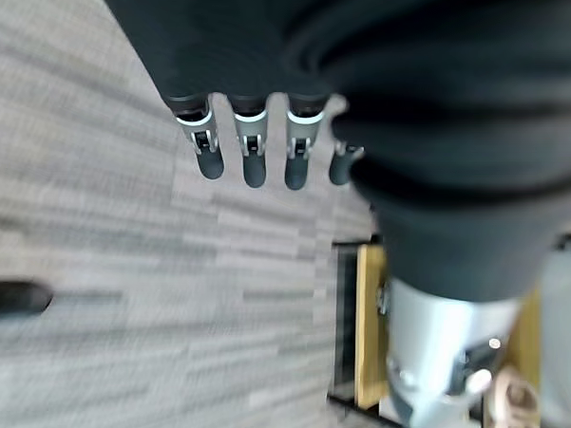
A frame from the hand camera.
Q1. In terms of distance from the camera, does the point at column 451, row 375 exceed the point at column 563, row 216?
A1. yes

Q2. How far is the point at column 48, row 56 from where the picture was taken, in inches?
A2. 21.8

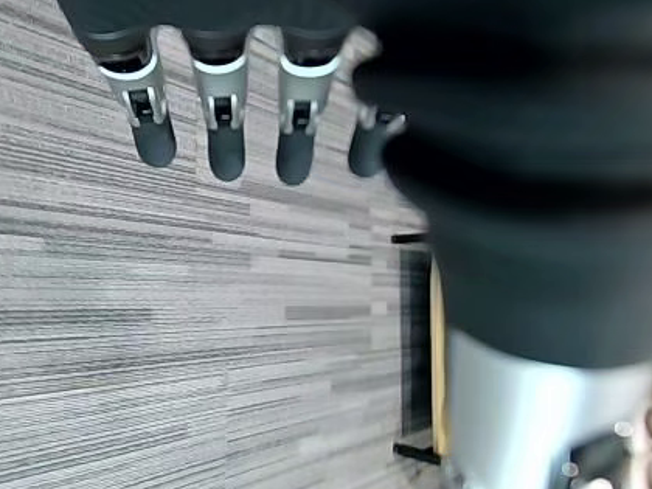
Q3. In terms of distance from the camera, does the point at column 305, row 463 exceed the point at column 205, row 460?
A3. yes

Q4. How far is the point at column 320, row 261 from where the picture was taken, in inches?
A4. 41.2

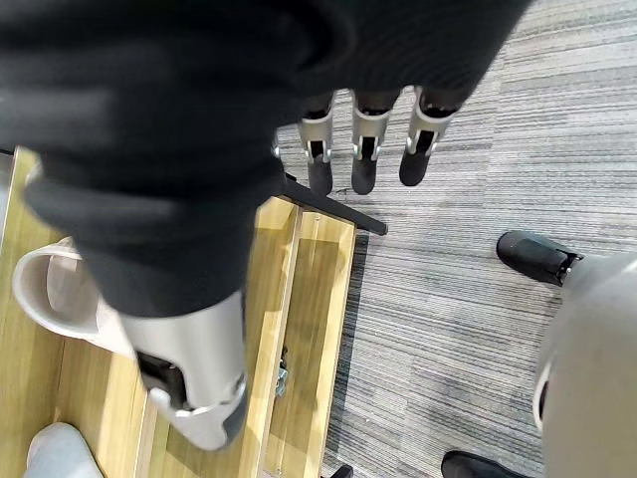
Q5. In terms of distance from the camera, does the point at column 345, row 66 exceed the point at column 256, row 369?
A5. no

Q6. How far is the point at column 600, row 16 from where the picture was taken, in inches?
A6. 19.8

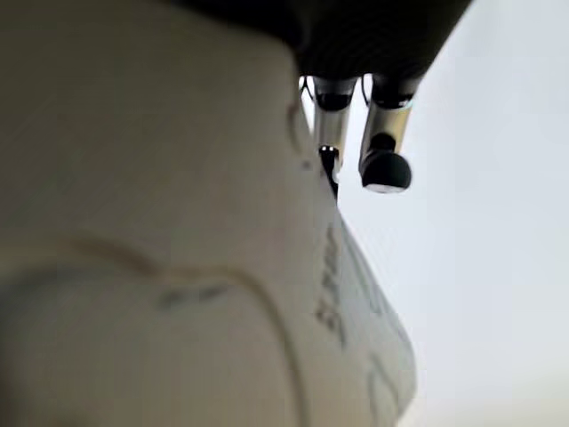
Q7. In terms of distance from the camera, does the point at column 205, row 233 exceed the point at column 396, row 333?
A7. no

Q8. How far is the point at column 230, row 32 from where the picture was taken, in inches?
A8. 2.6

